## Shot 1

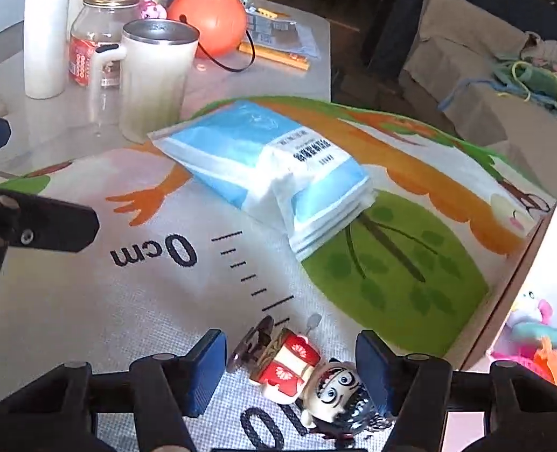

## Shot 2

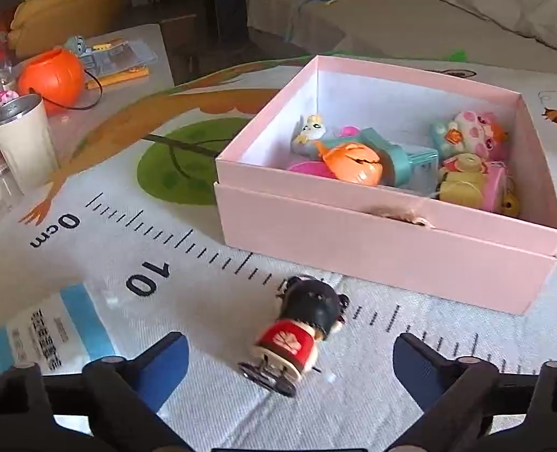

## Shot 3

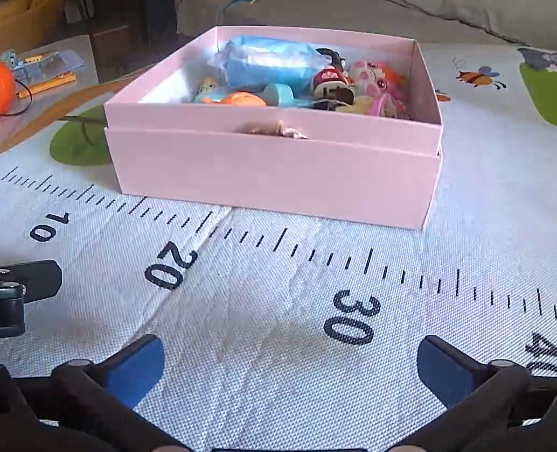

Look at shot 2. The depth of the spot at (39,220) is 29.9 centimetres.
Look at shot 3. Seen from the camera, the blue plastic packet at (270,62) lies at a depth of 27.8 centimetres.
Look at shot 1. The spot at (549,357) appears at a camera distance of 16.8 centimetres.
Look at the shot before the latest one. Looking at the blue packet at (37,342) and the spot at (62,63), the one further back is the spot at (62,63).
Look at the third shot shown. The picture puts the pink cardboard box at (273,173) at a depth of 22.3 centimetres.
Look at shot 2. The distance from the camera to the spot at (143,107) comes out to 49.8 centimetres.
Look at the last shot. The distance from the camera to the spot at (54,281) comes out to 18.5 centimetres.
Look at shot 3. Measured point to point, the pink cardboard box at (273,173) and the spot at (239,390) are 11.9 centimetres apart.
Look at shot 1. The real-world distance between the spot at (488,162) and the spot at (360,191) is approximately 56.1 centimetres.
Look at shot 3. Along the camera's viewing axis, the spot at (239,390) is 15.7 centimetres out.
